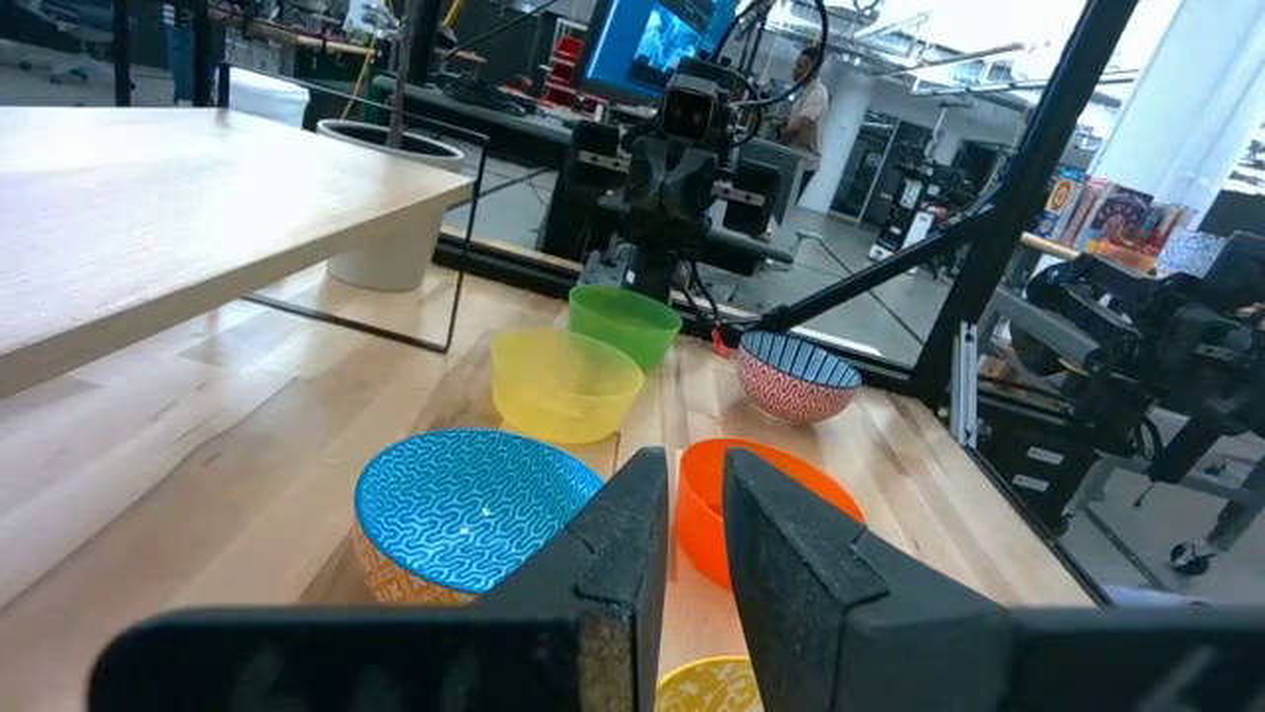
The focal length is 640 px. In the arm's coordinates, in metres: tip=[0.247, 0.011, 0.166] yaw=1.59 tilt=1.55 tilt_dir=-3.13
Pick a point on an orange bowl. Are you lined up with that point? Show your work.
Orange bowl: at (700, 463)
Spot straight below the gripper: below the image
Offset right in the image ≈ 0.077 m
Offset up in the image ≈ 0.288 m
Image right, in the arm's axes = (cos(yaw), sin(yaw)) = (cos(1.59), sin(1.59)) = (-0.019, 1.000)
Image up, in the arm's axes = (-sin(yaw), cos(yaw)) = (-1.000, -0.019)
Move = offset right × image right + offset up × image up = 0.077 × (-0.019, 1.000) + 0.288 × (-1.000, -0.019) = (-0.289, 0.072) m
Goal = tip + move = (0.247, 0.011) + (-0.289, 0.072) = (-0.042, 0.083) m
Distance to move = √((-0.289)² + 0.072²) = 0.298 m
Lined up (within 0.02 m)? 0.298 ≥ 0.02, so no
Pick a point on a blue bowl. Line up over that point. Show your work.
Blue bowl: at (467, 493)
Spot straight below the gripper: below the image
Offset right in the image ≈ -0.057 m
Offset up in the image ≈ 0.159 m
Image right, in the arm's axes = (cos(yaw), sin(yaw)) = (cos(1.59), sin(1.59)) = (-0.019, 1.000)
Image up, in the arm's axes = (-sin(yaw), cos(yaw)) = (-1.000, -0.019)
Move = offset right × image right + offset up × image up = -0.057 × (-0.019, 1.000) + 0.159 × (-1.000, -0.019) = (-0.158, -0.060) m
Goal = tip + move = (0.247, 0.011) + (-0.158, -0.060) = (0.089, -0.049) m
Distance to move = √((-0.158)² + (-0.060)²) = 0.169 m
Already lined up (within 0.02 m)? 0.169 ≥ 0.02, so no
